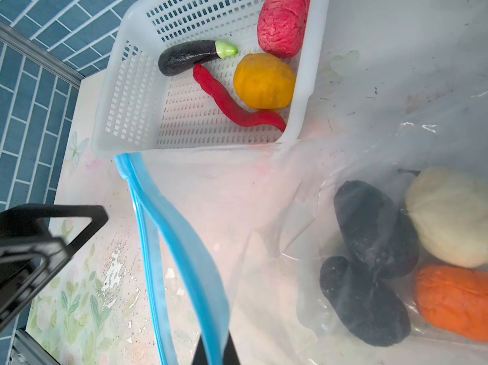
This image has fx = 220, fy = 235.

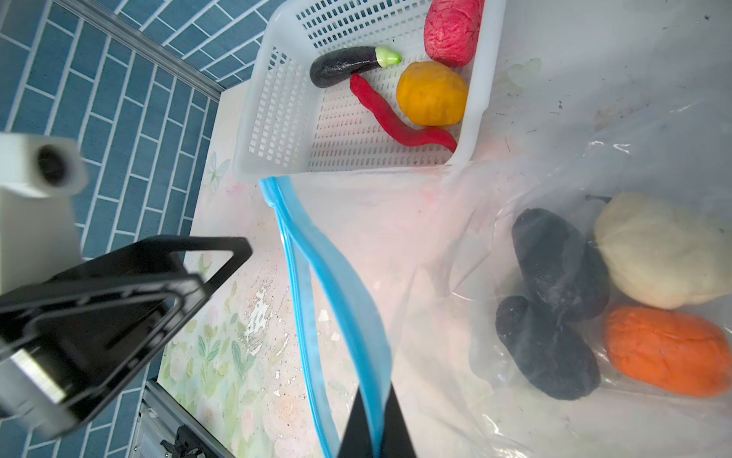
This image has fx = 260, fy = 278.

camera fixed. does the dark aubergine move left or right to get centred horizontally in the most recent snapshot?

Left

